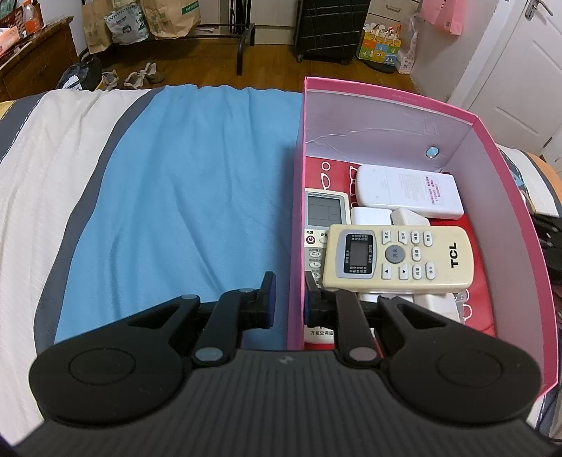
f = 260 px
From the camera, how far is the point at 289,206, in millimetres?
261 mm.

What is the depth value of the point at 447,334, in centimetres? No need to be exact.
6 cm.

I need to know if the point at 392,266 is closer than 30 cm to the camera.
Yes.

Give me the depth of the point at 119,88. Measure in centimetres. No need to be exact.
94 cm.

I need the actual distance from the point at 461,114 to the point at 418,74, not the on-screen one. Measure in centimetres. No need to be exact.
146 cm.

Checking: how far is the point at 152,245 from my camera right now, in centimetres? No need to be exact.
22 cm.

